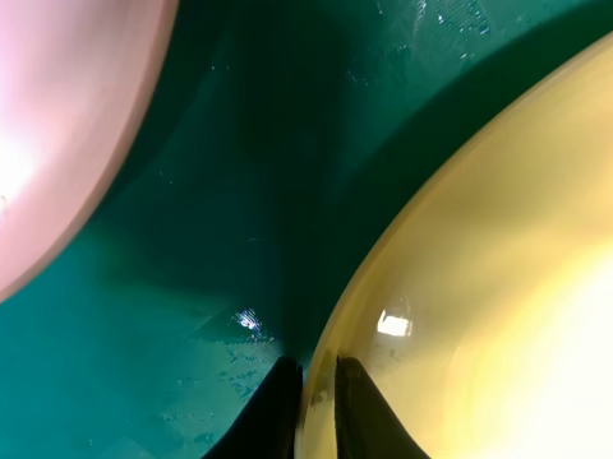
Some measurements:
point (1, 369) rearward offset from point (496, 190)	20 millimetres.
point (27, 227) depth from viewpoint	79 millimetres.
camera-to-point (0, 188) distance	77 millimetres.
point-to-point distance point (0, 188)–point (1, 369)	51 millimetres.
